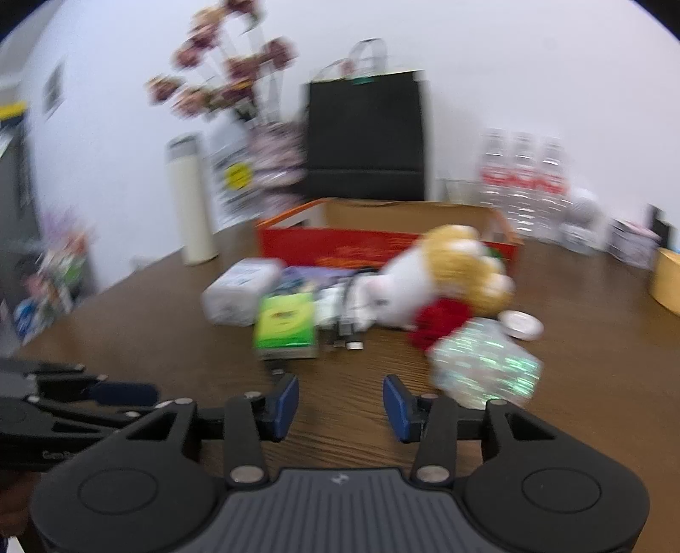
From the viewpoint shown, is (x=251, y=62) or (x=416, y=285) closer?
(x=416, y=285)

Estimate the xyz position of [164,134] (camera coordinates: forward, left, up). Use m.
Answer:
(0.825, 0.593, 0.575)

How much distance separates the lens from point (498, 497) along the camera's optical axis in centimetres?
4.6

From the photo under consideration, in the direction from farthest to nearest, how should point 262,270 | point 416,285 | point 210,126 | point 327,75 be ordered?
point 210,126 > point 327,75 > point 262,270 > point 416,285

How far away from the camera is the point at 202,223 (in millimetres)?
492

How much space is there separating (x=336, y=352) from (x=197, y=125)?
2.890ft

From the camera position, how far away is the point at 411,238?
1.112 ft

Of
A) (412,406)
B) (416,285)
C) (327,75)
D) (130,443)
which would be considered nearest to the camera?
(130,443)

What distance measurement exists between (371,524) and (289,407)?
6.7cm

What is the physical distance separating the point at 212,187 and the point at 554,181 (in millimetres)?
819

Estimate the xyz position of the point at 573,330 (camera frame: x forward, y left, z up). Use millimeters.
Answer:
(274, -250, -26)

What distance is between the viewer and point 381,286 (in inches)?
10.92

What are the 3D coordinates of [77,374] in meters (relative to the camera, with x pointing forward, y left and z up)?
(0.165, 0.191, -0.050)

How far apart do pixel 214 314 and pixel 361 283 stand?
0.161 m

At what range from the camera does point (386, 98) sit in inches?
19.51

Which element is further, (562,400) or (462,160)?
(462,160)

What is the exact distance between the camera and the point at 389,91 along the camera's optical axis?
488 mm

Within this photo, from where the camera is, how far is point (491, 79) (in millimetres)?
475

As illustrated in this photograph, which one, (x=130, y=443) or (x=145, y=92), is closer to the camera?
(x=130, y=443)

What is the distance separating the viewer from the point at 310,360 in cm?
26.5

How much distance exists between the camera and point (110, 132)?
0.910m

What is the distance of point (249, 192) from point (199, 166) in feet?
0.997

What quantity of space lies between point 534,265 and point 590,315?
0.160 meters
